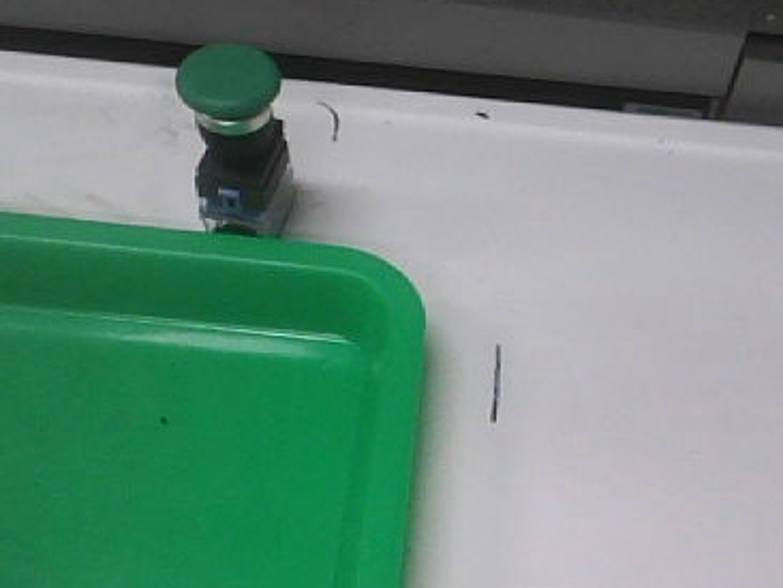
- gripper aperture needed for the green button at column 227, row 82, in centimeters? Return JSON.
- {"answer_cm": 3.7}
